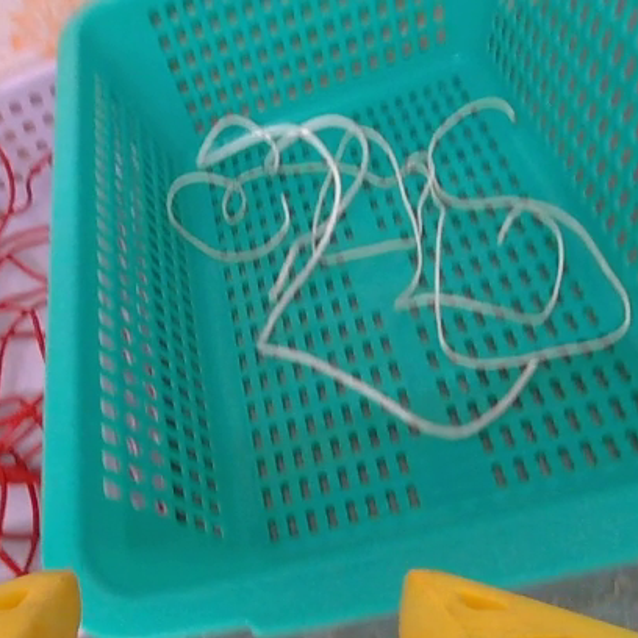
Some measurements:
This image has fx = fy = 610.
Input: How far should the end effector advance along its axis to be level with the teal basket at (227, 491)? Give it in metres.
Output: Still 0.159 meters.
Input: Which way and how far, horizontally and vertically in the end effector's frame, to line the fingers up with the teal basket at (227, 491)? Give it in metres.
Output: Go 0.006 meters left and 0.100 meters down.
